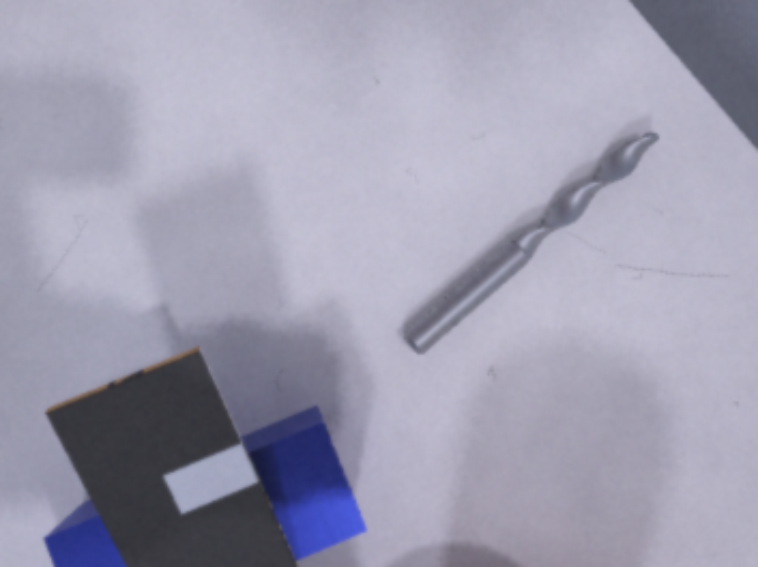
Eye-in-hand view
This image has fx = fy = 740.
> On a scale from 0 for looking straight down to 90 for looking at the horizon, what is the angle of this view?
7°
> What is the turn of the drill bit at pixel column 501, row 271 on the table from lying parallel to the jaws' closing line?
41°
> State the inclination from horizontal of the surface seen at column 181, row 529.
18°
